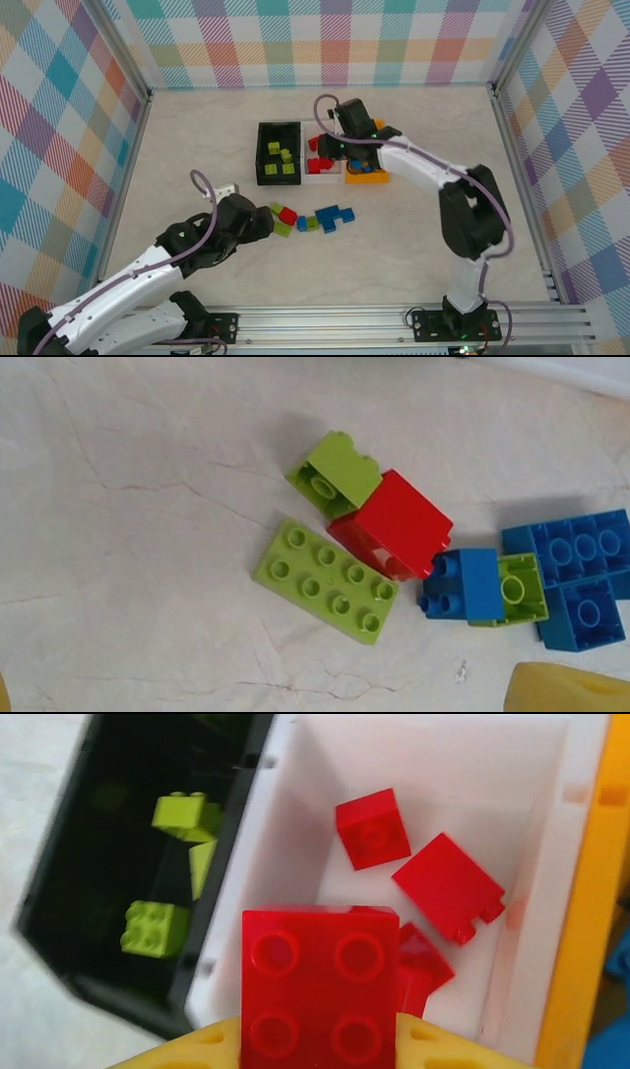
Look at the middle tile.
forward distance from the gripper tips along the approach axis to the flat lime plate near (325, 579):
12cm
the red brick near (391, 524) separation from fingertips:
14cm
side offset from the jaws to the flat lime plate near (325, 579):
right by 3cm
the small lime brick near (334, 469) lateral displacement from the gripper axis:
right by 4cm
